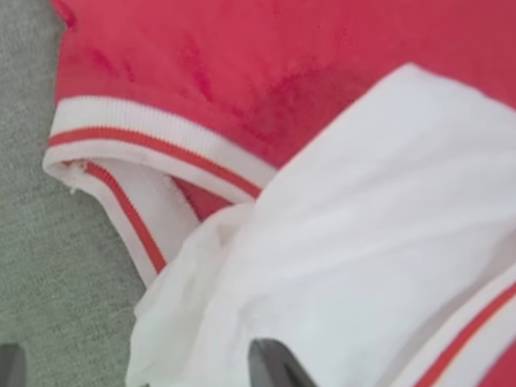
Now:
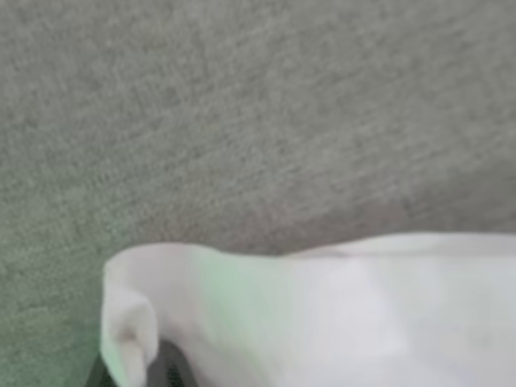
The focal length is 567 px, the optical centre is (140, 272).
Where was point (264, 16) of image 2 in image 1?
out of view
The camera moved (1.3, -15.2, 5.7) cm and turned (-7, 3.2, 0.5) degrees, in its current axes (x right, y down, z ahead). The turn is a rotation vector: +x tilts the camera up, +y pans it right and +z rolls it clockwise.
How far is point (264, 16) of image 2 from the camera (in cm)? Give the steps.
In image 1: out of view, so can't triangulate
Depth ≈ 12.0 cm
